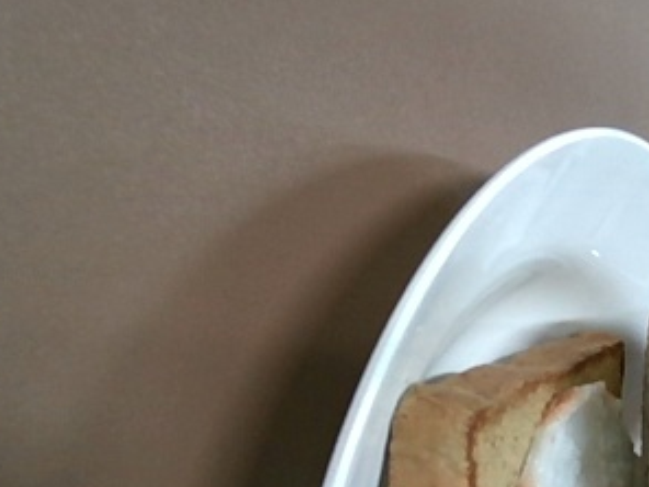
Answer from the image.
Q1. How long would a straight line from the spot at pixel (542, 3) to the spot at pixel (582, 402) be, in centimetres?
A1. 11.5 centimetres.

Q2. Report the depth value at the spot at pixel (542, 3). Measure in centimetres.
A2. 24.0 centimetres.

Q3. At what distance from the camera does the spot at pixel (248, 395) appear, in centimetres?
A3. 16.0 centimetres.

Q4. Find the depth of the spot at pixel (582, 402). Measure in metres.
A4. 0.192 metres.

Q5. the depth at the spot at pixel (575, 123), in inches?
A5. 10.1 inches.

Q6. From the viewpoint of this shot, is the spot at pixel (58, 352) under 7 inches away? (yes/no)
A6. Yes.

